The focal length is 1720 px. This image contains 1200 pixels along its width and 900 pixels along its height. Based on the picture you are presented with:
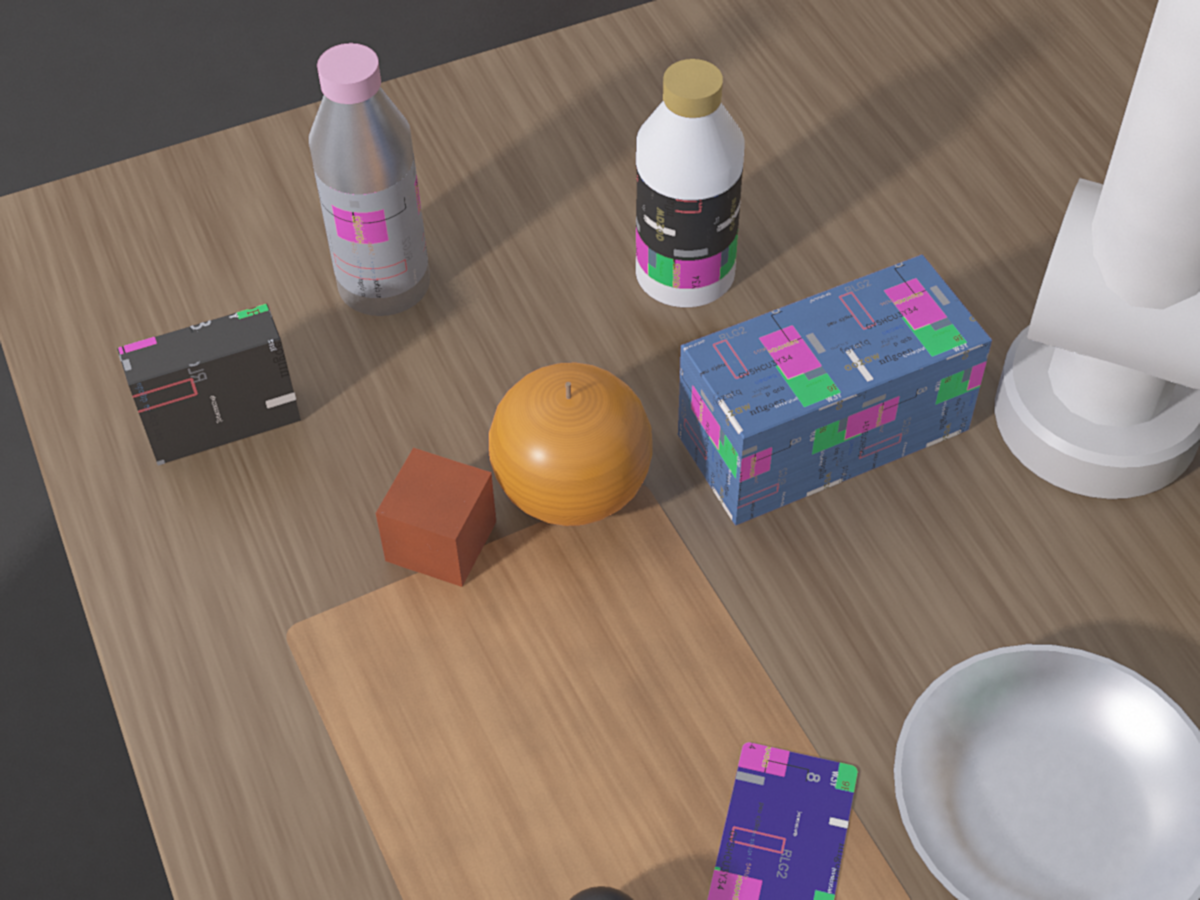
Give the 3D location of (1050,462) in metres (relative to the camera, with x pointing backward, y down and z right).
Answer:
(-0.880, 0.006, 0.230)

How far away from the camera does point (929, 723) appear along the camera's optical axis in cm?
78.8

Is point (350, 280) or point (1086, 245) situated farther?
point (350, 280)

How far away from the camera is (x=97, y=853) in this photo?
1.445 meters

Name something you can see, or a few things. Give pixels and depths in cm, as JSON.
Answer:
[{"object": "bottle", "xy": [688, 190], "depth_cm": 89.8}]

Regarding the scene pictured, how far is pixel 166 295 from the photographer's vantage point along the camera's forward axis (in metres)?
0.981

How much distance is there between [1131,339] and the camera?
0.808 metres

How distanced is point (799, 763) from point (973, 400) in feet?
0.721

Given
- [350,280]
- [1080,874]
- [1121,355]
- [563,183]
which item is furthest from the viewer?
[563,183]

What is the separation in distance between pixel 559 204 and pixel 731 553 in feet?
0.864

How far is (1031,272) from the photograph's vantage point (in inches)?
38.71

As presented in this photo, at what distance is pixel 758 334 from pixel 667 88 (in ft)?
0.436

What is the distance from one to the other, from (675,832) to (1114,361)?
12.06 inches

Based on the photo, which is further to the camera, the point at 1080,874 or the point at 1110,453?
the point at 1110,453

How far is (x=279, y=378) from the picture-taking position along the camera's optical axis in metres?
0.892

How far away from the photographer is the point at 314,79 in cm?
202.0

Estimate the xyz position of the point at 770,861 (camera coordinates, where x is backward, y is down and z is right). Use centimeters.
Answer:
(-77.1, 18.4, 7.6)

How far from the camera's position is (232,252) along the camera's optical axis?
3.281 ft
